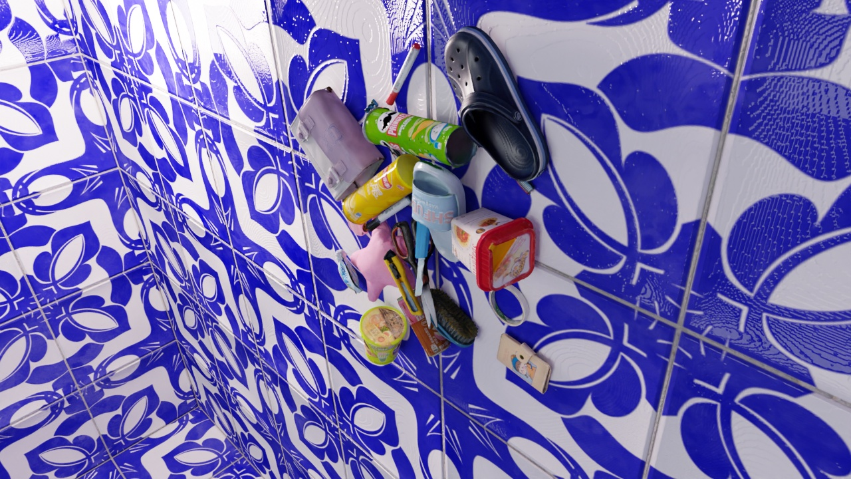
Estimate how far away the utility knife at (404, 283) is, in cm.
126.4
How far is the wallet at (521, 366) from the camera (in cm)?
116.4
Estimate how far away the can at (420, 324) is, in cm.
133.2
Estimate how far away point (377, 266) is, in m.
1.280
